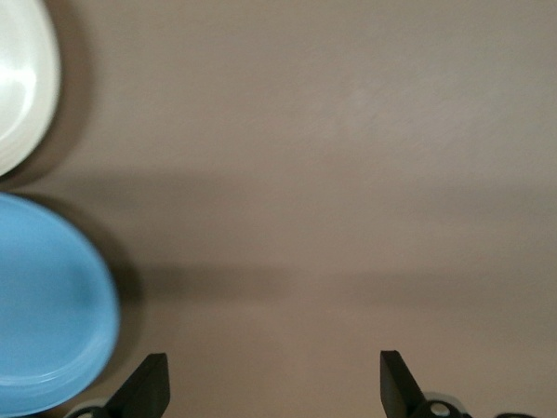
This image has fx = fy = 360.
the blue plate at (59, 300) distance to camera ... 0.315 m.
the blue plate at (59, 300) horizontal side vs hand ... Left.
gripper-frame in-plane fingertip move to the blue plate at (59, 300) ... 0.200 m left, then 0.024 m down.
